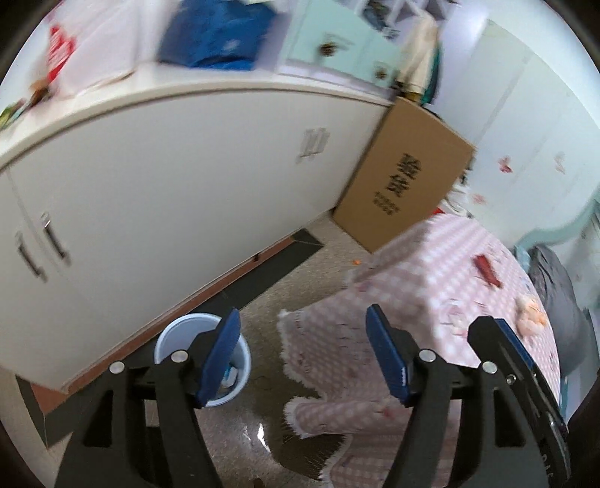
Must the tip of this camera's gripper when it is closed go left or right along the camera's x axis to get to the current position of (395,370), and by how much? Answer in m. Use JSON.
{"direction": "right", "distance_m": 0.035}

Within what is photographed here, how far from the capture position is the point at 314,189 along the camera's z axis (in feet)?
3.21

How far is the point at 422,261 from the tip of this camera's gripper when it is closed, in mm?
205

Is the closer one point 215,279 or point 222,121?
point 222,121

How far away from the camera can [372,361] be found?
309 mm

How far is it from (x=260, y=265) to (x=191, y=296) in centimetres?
37.2

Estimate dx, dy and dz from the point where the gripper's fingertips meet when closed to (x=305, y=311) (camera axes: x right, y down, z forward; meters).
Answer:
(0.008, 0.088, 0.321)

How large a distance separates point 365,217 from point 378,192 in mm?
172

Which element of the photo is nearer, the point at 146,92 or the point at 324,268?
the point at 146,92

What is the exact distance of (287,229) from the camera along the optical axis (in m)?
1.07

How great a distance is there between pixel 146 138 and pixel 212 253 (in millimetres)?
475

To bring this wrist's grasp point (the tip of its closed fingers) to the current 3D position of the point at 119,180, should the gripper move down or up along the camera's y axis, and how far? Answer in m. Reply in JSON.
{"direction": "up", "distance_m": 0.155}

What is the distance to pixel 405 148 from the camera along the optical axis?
940 millimetres

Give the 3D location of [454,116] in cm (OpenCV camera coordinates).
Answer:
(108.1, -94.9, 115.8)

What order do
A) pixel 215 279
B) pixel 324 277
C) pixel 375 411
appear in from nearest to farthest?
1. pixel 375 411
2. pixel 215 279
3. pixel 324 277

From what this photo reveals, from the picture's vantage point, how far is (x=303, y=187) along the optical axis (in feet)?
2.92

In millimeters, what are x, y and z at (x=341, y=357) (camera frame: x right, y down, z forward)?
(71, 195, 385)

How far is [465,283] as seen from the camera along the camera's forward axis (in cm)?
26.5

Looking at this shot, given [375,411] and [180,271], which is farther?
[180,271]

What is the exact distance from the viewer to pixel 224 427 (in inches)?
22.58

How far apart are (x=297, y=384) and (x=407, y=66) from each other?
1.55 metres

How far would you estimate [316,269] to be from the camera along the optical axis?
113.7 cm

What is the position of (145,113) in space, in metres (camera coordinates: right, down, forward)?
(-0.245, -0.213, 0.251)

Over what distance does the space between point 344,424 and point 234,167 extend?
0.57 m

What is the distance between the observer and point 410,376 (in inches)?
2.56

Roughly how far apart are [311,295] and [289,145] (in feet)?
2.16

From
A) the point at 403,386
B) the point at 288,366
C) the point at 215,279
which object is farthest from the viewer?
the point at 215,279
